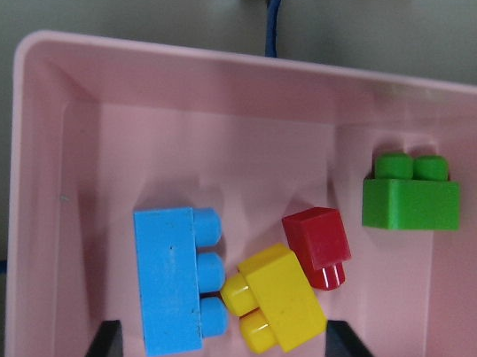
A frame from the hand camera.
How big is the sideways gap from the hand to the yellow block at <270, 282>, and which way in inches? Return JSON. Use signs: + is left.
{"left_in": -1.6}
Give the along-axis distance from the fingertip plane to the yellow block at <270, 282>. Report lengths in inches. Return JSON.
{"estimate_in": 5.3}
